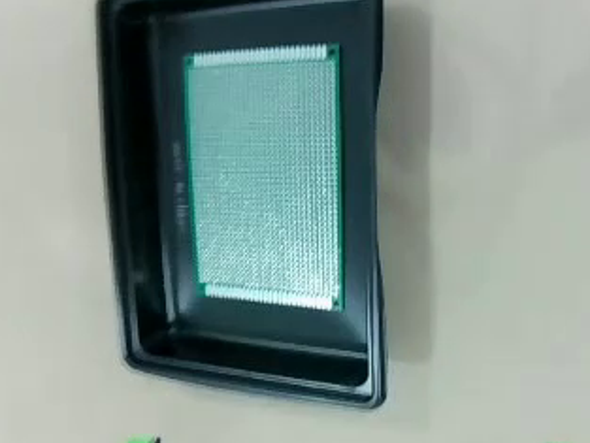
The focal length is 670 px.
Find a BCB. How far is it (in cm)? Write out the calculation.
Position in the image: (264, 180)
Edge pixels: (262, 48), (262, 302)
Size in the image = 302 - 48 = 254 px
Actual size ≈ 12.1 cm
Distance = focal length · actual size / size in the image = 670 · 12.1 / 254 = 31.9 cm
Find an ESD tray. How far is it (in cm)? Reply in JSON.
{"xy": [134, 180], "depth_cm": 31.5}
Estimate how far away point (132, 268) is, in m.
0.321
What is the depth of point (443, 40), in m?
0.265
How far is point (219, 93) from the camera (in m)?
0.308
